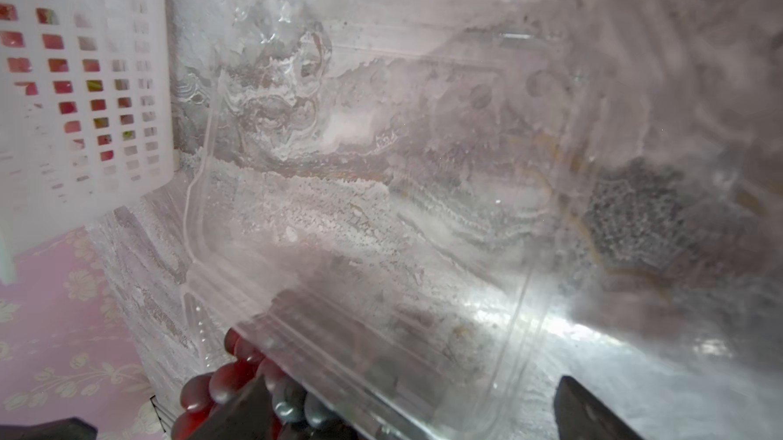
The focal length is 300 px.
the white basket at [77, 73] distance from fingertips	22.9 cm
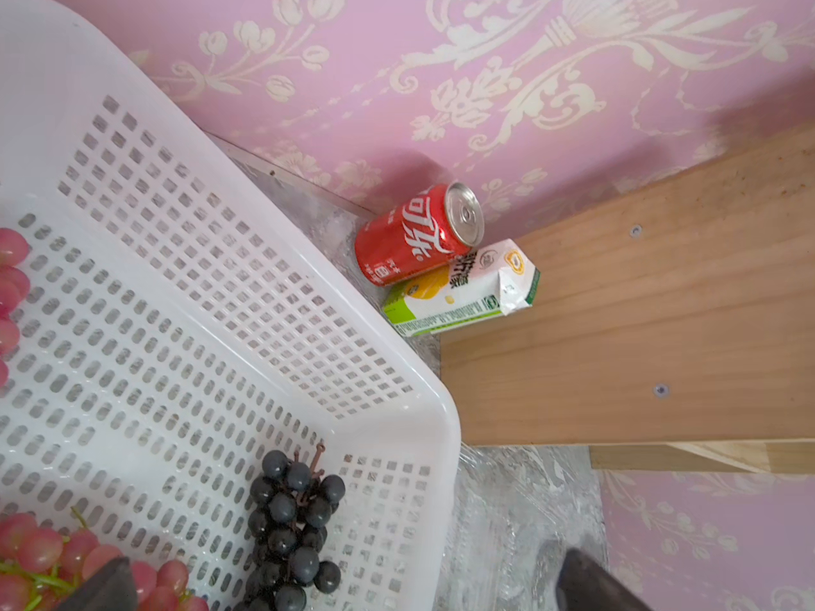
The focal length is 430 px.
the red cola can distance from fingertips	30.3 cm
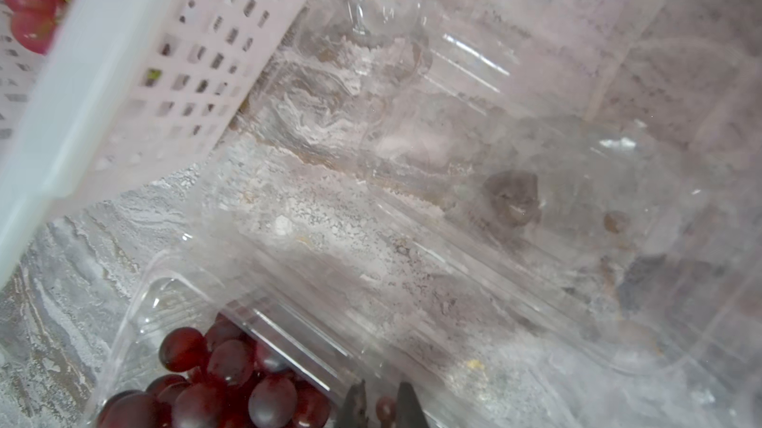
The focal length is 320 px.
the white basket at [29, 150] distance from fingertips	10.2 cm
